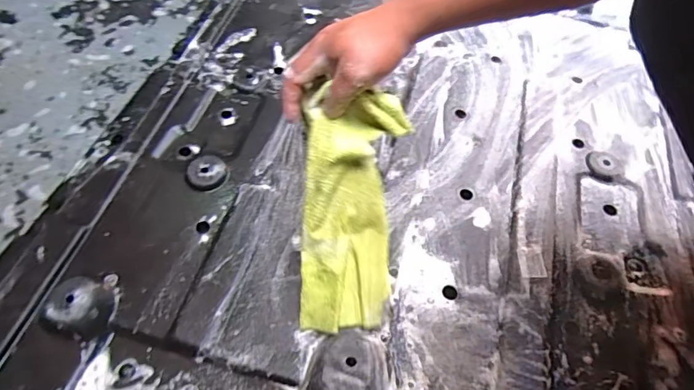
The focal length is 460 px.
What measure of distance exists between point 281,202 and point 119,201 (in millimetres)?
215

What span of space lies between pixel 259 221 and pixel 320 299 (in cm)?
14.5

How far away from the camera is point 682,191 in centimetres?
64.4

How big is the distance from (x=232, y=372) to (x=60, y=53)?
65.2 centimetres

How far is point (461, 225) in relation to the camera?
23.85 inches

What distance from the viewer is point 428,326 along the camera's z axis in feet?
1.73

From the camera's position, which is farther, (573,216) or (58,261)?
(573,216)

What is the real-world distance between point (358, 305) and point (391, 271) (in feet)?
0.24

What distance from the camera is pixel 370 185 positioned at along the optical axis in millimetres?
502

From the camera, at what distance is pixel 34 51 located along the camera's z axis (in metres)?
0.79

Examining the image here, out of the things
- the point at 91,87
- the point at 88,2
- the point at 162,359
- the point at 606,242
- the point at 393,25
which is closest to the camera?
the point at 393,25

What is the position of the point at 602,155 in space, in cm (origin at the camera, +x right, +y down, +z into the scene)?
(37.9, -5.8, 67.9)

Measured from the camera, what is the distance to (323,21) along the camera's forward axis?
2.698 ft

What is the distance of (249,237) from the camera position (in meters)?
0.58

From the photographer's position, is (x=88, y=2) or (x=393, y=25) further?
(x=88, y=2)

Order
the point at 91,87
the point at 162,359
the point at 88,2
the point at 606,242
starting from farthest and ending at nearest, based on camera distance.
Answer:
the point at 88,2, the point at 91,87, the point at 606,242, the point at 162,359

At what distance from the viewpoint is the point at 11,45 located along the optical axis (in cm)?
79.9

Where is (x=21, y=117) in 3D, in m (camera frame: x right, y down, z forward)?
(-0.517, -0.124, 0.727)

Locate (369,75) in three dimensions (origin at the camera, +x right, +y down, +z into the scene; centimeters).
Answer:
(2.1, -11.2, 42.8)

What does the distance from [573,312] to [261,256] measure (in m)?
0.38

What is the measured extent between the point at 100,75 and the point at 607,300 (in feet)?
2.74

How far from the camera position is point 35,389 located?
483mm

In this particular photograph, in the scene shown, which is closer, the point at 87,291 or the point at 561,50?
the point at 87,291
